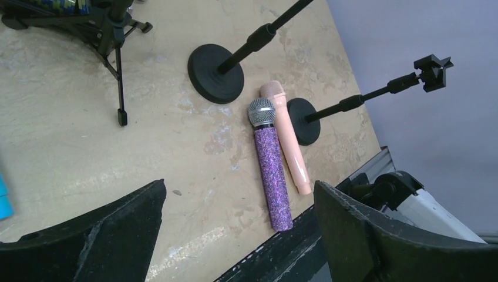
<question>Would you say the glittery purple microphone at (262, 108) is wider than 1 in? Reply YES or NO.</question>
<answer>YES.</answer>
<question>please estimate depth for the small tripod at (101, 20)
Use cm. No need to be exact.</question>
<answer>Its depth is about 27 cm.</answer>
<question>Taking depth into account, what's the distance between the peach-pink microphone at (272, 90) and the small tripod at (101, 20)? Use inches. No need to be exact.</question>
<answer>That's roughly 12 in.</answer>
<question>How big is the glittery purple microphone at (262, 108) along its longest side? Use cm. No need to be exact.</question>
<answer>Maybe 24 cm.</answer>
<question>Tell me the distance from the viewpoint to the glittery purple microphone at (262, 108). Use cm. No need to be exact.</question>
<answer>Close to 45 cm.</answer>
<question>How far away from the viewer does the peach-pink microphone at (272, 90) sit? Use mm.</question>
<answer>That's 493 mm.</answer>
